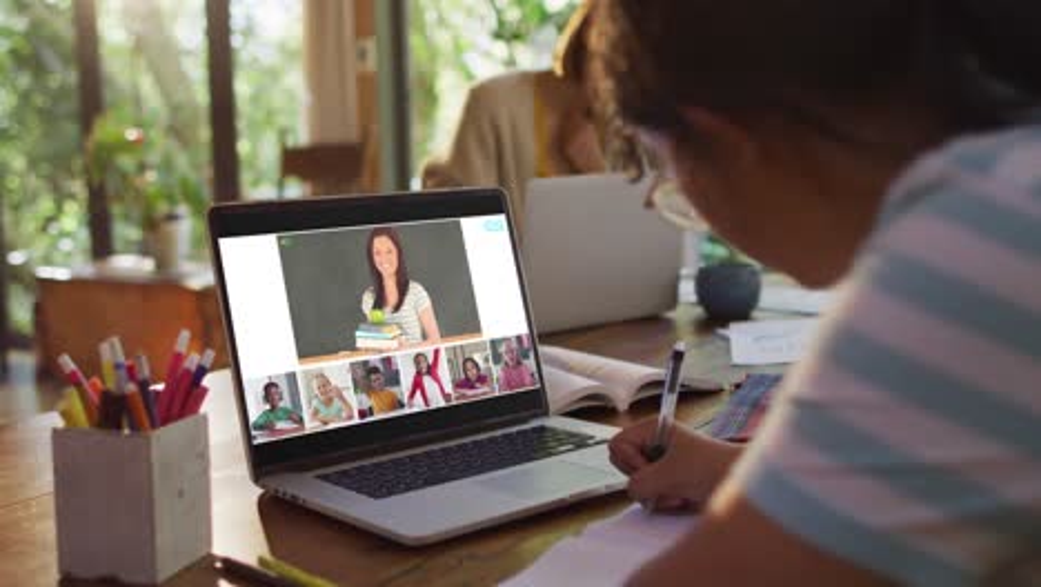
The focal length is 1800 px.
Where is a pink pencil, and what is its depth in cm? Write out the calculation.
Location: (172, 372)
Endpoints: (161, 421), (185, 330)
Size in the image = √((185 - 161)² + (421 - 330)²) = 94 px
Actual size ≈ 7.3 cm
Depth = focal length × actual size / size in the image = 1800 × 7.3 / 94 = 139.8 cm
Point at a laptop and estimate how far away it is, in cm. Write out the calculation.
Location: (388, 367)
Endpoints: (214, 207), (543, 510)
Size in the image = √((543 - 214)² + (510 - 207)²) = 447 px
Actual size ≈ 40.4 cm
Depth = focal length × actual size / size in the image = 1800 × 40.4 / 447 = 162.7 cm
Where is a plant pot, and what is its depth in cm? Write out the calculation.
Location: (728, 290)
Endpoints: (699, 294), (759, 285)
Size in the image = √((759 - 699)² + (294 - 285)²) = 61 px
Actual size ≈ 8.1 cm
Depth = focal length × actual size / size in the image = 1800 × 8.1 / 61 = 239.0 cm
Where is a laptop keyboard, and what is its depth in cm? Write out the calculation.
Location: (459, 461)
Endpoints: (321, 479), (603, 439)
Size in the image = √((603 - 321)² + (479 - 439)²) = 285 px
Actual size ≈ 25.5 cm
Depth = focal length × actual size / size in the image = 1800 × 25.5 / 285 = 161.1 cm
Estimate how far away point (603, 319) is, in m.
2.383
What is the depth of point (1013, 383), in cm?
101.2
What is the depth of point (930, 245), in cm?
102.1
